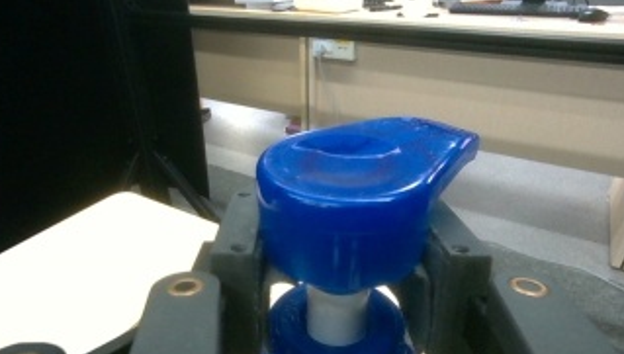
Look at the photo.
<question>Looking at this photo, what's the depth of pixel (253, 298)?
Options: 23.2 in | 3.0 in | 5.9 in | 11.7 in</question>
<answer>3.0 in</answer>
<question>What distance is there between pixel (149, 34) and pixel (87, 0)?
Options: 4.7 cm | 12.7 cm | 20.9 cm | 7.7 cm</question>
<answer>20.9 cm</answer>
